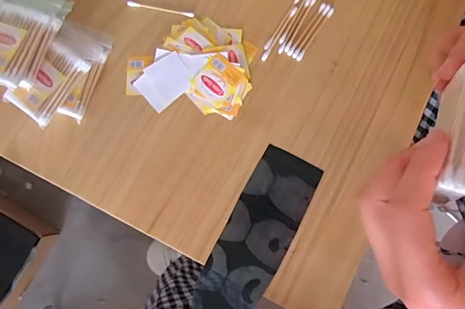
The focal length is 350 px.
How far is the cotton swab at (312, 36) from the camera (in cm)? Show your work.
Edges: (332, 6), (295, 60)
True span ≈ 6.9 cm
Span in pixels = √((332 − 295)² + (60 − 6)²) = 65 px
Depth = focal length × true span ÷ span in pixels = 350 × 6.9 ÷ 65 = 37.2 cm
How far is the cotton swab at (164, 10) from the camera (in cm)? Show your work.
Edges: (126, 2), (194, 16)
True span ≈ 7.4 cm
Span in pixels = √((194 − 126)² + (16 − 2)²) = 69 px
Depth = focal length × true span ÷ span in pixels = 350 × 7.4 ÷ 69 = 37.5 cm
